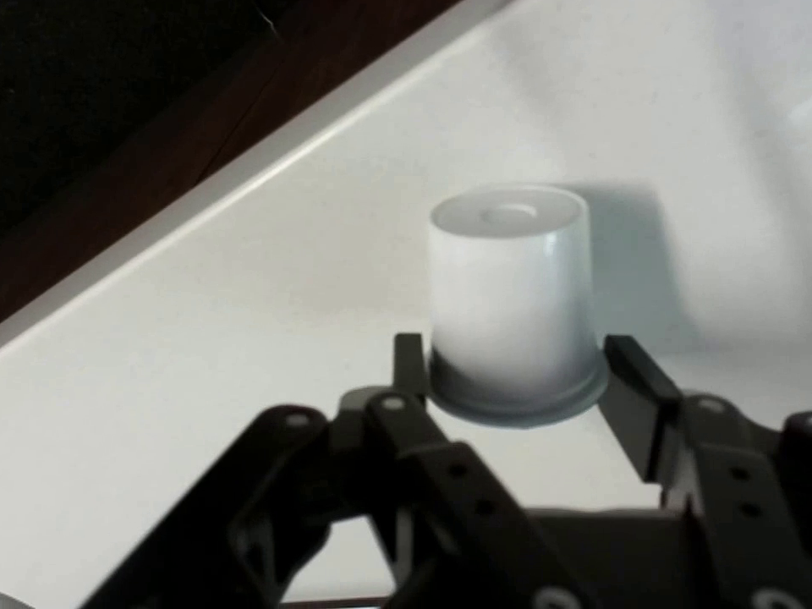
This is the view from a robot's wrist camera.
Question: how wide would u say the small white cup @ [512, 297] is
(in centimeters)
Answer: 3.9

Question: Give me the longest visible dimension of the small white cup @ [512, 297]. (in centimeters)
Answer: 6.1

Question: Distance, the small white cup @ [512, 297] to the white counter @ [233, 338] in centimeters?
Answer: 10.2

